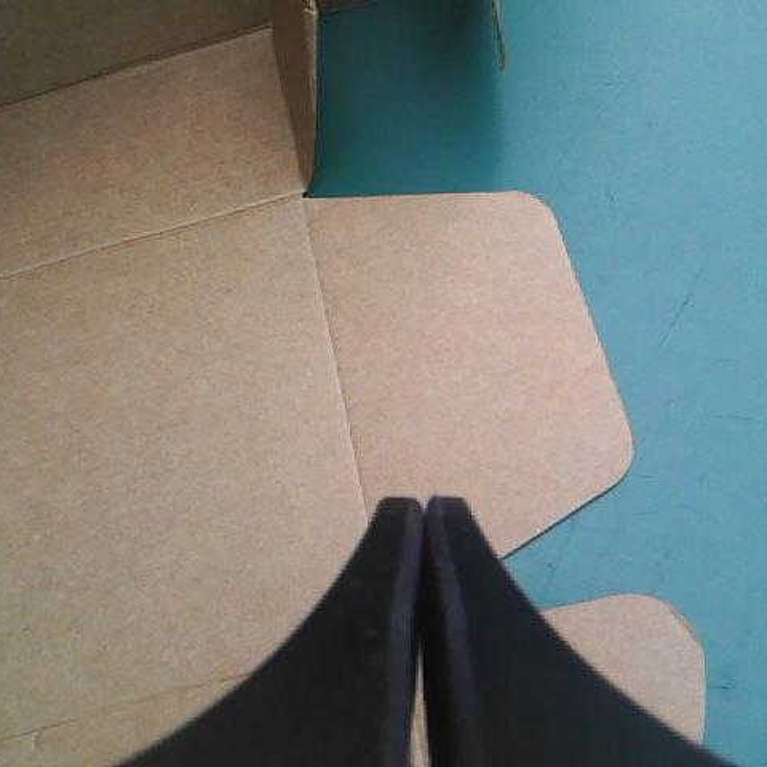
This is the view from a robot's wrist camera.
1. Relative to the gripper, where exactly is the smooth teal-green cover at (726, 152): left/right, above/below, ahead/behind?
12.2 cm to the right, 3.4 cm up and 22.0 cm forward.
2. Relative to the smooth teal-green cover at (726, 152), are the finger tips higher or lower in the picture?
Lower.
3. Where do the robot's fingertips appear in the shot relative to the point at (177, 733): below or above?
Above.
